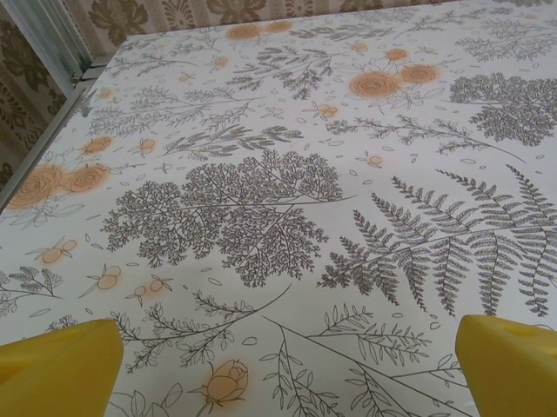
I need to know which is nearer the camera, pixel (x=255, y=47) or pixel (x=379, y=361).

pixel (x=379, y=361)

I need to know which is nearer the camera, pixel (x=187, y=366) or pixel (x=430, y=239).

pixel (x=187, y=366)

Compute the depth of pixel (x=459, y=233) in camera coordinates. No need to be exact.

around 19 cm

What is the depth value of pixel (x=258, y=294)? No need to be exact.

around 18 cm

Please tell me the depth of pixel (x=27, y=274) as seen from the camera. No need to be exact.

around 20 cm

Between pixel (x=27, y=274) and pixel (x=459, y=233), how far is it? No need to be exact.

around 25 cm

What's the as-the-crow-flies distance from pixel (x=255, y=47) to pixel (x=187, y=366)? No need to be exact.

around 32 cm

